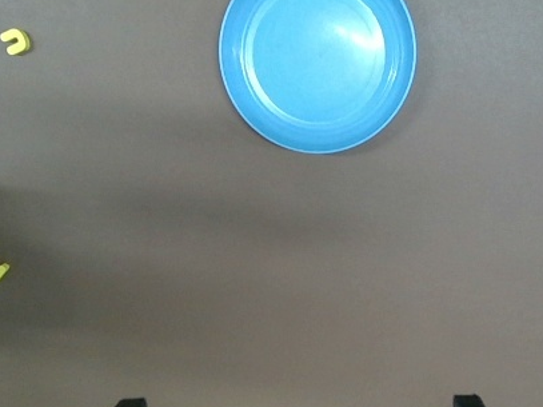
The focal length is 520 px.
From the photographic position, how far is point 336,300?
0.600m

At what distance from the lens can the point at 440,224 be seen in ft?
1.821

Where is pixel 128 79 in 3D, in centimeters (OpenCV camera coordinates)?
(-15.1, -13.3, 58.0)

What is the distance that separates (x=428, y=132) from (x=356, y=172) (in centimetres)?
8.8

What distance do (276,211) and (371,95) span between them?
0.543 feet

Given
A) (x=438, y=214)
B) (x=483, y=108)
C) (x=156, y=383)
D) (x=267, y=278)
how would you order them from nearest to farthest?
(x=483, y=108), (x=438, y=214), (x=267, y=278), (x=156, y=383)

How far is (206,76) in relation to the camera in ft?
1.853

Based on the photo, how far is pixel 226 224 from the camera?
0.602m

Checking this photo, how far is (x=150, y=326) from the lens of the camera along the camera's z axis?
25.71 inches

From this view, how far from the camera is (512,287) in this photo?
557 millimetres

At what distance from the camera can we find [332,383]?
2.062 feet

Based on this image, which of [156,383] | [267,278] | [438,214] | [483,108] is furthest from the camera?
[156,383]

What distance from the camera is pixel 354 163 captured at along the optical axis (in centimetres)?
55.7

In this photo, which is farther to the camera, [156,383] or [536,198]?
[156,383]

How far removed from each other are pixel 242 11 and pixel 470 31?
0.230m

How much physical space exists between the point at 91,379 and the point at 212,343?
0.570 ft

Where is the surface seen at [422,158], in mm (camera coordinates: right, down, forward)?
(162, -49, 541)

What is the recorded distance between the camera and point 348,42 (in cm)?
52.3

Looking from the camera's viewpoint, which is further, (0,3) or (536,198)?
(0,3)

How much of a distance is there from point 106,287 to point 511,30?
0.541m

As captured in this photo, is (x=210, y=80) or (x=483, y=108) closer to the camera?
(x=483, y=108)

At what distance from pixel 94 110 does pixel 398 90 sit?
1.088 ft

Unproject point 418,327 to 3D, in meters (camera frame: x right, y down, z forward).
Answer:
(0.173, 0.147, 0.590)
